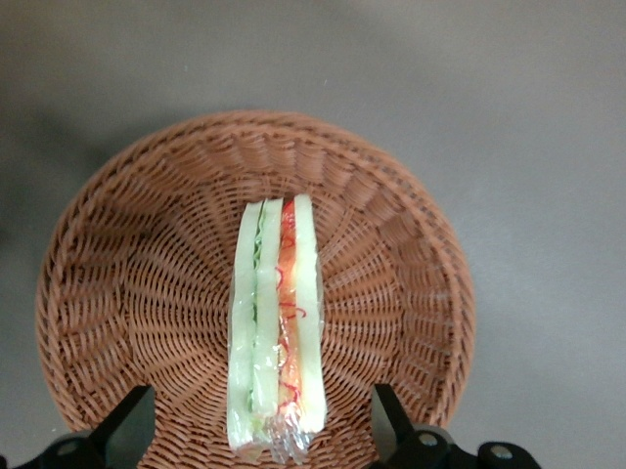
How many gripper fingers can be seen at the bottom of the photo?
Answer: Two gripper fingers can be seen.
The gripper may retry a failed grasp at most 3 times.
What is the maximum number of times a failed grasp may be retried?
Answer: A failed grasp may be retried at most 3 times.
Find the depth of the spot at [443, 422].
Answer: About 26.1 centimeters
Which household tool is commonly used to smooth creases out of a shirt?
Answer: A clothes iron
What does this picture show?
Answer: A clear-wrapped item with pale layers and green and orange-red fillings lies in a round brown woven basket on a grey surface, with two dark gripper fingers at the bottom edge.
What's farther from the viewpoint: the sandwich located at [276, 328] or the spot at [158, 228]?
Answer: The spot at [158, 228]
